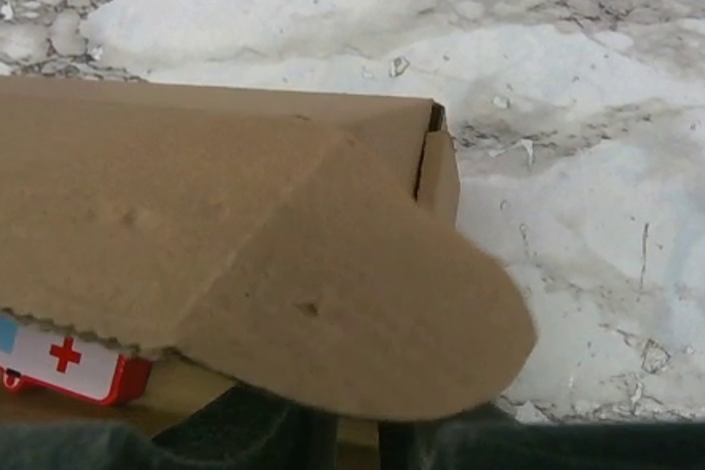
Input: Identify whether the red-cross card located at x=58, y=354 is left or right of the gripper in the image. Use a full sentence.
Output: In the photo, the red-cross card located at x=58, y=354 is found to the left of the gripper.
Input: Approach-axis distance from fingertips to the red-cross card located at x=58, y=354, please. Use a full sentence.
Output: Measured along the approach axis, the fingertips are short of the red-cross card located at x=58, y=354 by 2.3 cm.
